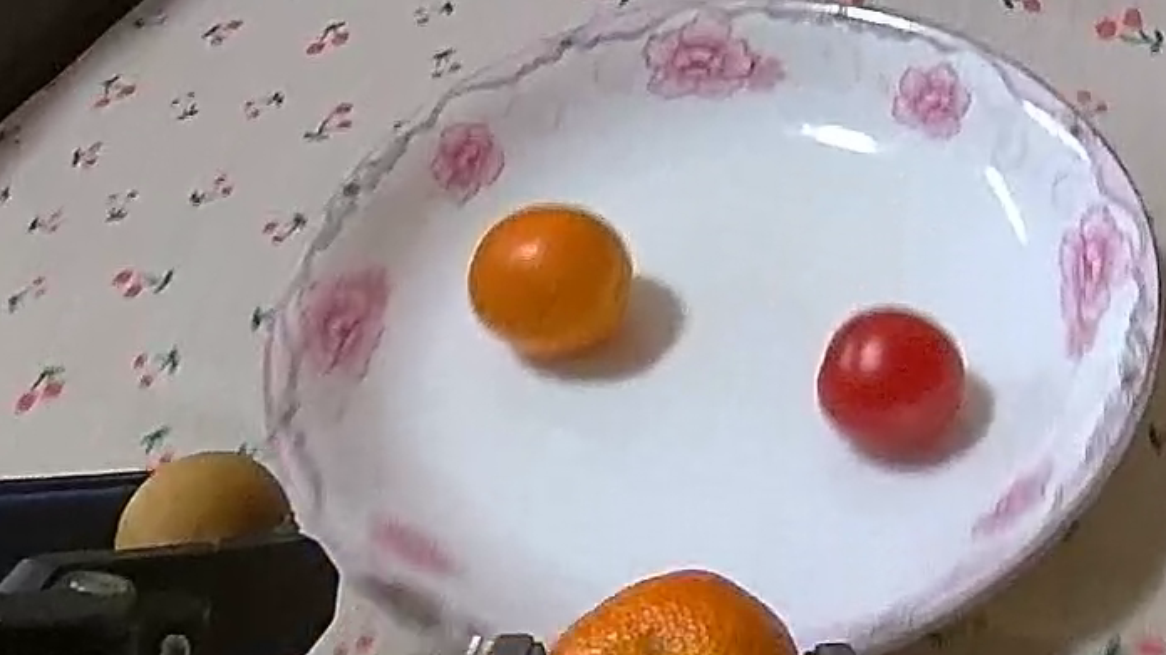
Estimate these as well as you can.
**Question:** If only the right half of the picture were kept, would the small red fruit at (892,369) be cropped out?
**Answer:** no

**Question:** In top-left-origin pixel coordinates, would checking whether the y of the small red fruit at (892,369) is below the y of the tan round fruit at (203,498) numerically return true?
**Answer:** yes

